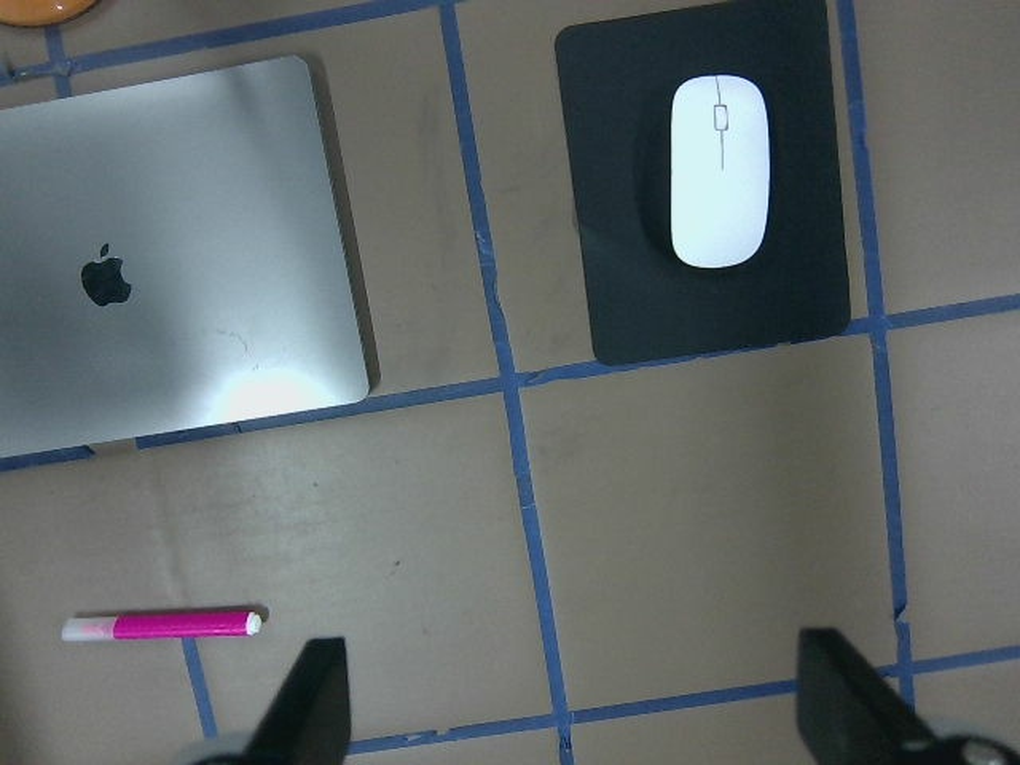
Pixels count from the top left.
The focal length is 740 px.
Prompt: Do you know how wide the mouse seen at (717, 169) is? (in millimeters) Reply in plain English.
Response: The width across the mouse seen at (717, 169) works out to 58mm.

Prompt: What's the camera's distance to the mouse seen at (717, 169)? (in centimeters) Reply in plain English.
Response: The mouse seen at (717, 169) appears at a camera distance of 43.7cm.

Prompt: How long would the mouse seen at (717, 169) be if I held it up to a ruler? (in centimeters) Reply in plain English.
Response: From one end to the other, the mouse seen at (717, 169) is roughly 11.2cm.

